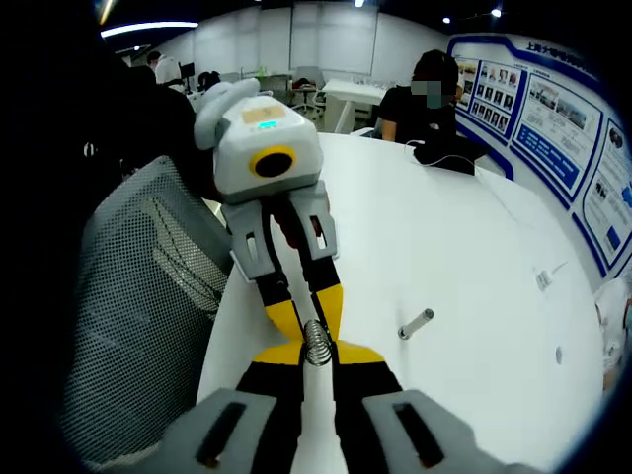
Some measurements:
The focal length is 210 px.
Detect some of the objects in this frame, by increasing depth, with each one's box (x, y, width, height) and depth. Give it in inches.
silver metal bolt: [398, 308, 36, 32]; 7.8 in
white desk: [323, 79, 63, 54]; 58.9 in
white desk: [186, 92, 17, 21]; 90.6 in
office chair: [292, 66, 33, 51]; 119.3 in

